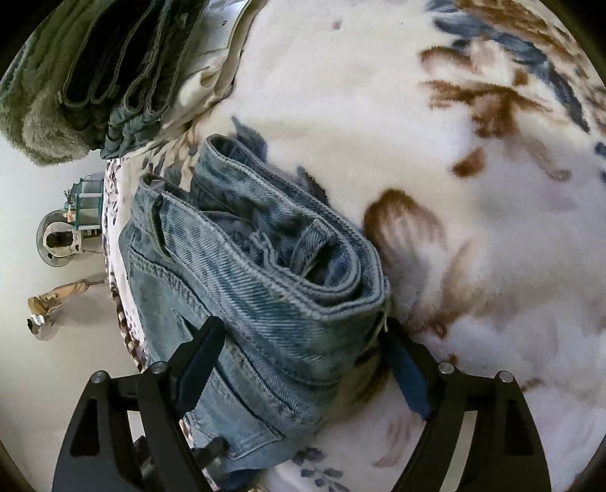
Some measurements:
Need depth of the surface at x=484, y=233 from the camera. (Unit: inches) 2.8 in
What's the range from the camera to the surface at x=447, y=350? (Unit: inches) 3.2 in
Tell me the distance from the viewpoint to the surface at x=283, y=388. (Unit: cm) 9.4 cm
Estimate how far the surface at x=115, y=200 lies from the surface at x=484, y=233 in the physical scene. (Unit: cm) 66.2 cm
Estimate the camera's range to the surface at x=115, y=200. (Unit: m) 0.434 m
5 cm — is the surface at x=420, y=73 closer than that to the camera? no
